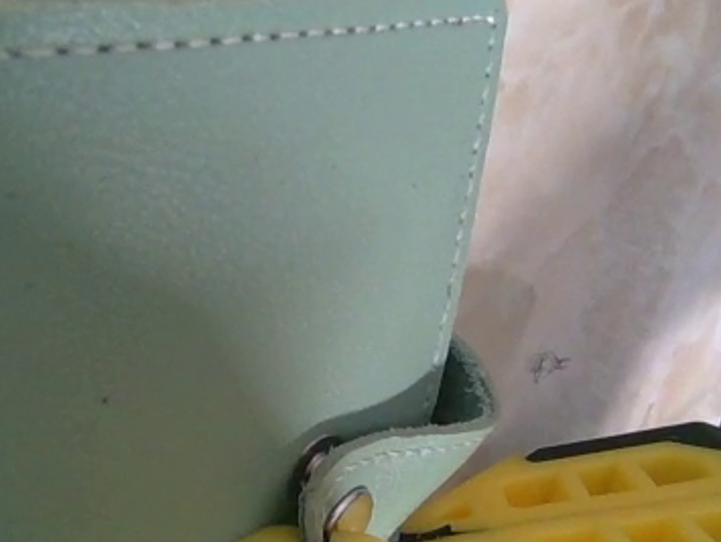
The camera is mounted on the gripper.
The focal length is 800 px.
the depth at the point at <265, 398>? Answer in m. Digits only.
0.081
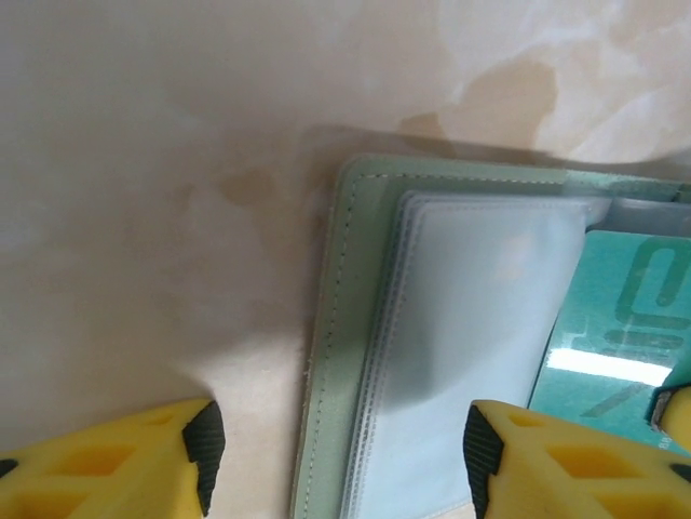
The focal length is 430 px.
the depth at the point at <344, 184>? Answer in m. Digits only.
0.079
